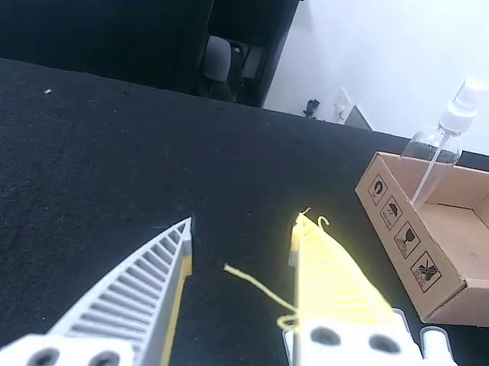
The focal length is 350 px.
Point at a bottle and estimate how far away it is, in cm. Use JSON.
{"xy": [433, 150], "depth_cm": 29.4}
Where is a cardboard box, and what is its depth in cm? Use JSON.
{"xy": [437, 243], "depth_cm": 24.6}
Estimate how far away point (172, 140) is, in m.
0.361
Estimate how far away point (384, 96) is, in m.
1.239
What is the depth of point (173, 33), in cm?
64.7
